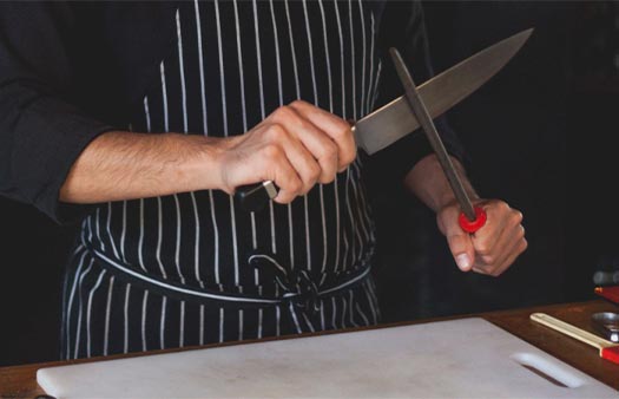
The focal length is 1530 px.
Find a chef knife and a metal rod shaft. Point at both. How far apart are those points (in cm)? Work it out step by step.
Chef knife: pixel (405, 116), depth ≈ 145.7 cm
Metal rod shaft: pixel (432, 135), depth ≈ 144.2 cm
Gap across the image ≈ 3.1 cm
Depth gap = 145.7 - 144.2 = 1.5 cm
Total distance = sqrt(gap across the image^2 + depth gap^2) = sqrt(3.1^2 + 1.5^2) = 3.4 cm
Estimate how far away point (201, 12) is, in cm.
159.2
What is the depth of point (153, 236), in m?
1.599
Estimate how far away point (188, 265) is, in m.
1.594
